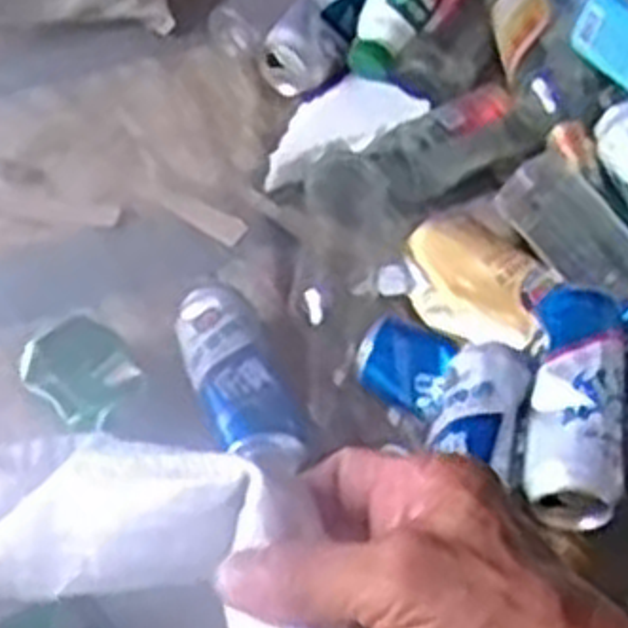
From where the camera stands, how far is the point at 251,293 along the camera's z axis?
1150 millimetres

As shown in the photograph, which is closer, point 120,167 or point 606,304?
point 606,304

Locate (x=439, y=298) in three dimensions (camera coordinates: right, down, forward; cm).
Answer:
(10.0, -1.2, 112.4)

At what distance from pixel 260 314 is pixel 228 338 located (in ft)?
0.189

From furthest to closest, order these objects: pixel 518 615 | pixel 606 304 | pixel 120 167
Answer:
1. pixel 120 167
2. pixel 606 304
3. pixel 518 615

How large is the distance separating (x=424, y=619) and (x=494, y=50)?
97.5 centimetres

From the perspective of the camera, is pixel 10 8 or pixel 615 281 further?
pixel 10 8

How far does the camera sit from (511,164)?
1165 millimetres

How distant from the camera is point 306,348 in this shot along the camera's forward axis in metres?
1.091

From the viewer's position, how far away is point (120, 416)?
40.78 inches

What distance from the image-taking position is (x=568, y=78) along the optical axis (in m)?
1.218

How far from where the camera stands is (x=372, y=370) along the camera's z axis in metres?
1.071

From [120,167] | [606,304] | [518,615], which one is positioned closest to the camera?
[518,615]

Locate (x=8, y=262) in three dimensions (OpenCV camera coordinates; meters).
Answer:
(-0.265, -0.044, 1.207)

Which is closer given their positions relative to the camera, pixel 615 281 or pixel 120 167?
pixel 615 281

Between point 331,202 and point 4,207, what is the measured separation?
29.3 cm

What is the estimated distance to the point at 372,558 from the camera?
1.279 ft

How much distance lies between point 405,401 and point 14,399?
31.0cm

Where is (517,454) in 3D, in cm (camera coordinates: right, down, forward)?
(14.1, 9.7, 97.0)

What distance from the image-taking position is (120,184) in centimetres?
126.2

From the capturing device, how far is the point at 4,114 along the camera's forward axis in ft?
4.344

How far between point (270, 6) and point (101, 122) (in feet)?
0.647

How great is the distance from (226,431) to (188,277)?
201mm
